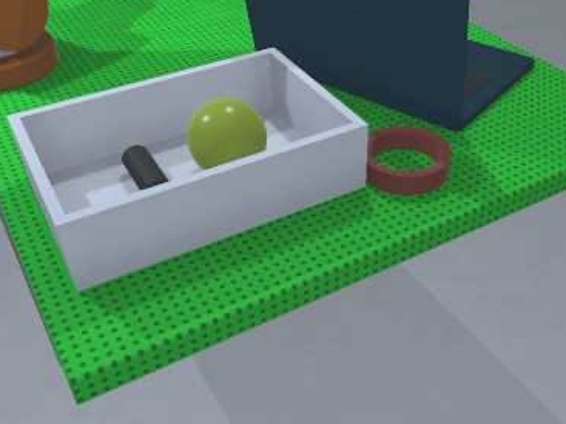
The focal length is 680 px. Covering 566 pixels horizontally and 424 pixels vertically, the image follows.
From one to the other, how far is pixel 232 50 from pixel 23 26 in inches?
10.63

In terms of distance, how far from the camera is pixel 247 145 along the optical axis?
26.53 inches

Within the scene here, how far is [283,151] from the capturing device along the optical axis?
0.62m

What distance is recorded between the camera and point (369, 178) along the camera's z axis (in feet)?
2.29

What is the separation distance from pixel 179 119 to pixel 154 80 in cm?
5.5

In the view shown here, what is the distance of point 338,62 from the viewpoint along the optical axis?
0.83 metres

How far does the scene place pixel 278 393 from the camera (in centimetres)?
155.5

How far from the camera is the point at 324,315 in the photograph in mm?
1739

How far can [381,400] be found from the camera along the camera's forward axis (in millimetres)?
1527

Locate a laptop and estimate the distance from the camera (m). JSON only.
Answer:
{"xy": [370, 20], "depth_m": 0.750}

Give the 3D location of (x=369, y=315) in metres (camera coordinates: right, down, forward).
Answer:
(0.223, 0.266, 1.731)

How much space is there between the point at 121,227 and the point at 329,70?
38.1 cm

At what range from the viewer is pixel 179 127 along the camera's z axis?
0.78 meters

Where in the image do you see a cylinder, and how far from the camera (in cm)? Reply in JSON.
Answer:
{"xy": [142, 167], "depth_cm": 68.9}

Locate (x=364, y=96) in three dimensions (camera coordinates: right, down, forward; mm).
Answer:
(102, -143, 837)

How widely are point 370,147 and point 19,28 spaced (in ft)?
1.57
